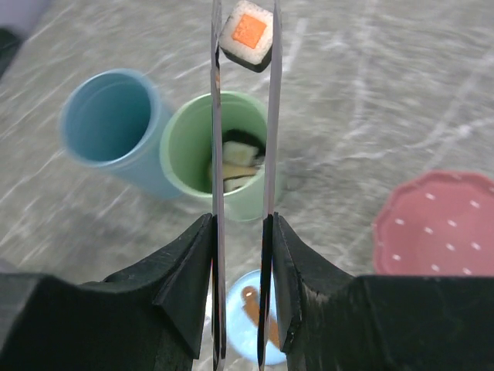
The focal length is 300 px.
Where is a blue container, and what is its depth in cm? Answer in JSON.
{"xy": [116, 116], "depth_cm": 36.8}
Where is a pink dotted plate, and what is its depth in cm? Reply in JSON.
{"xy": [434, 223], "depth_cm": 37.3}
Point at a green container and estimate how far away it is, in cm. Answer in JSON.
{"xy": [186, 151], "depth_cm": 33.1}
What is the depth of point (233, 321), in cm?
36.2
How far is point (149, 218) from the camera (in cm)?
43.4
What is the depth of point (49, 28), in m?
0.550
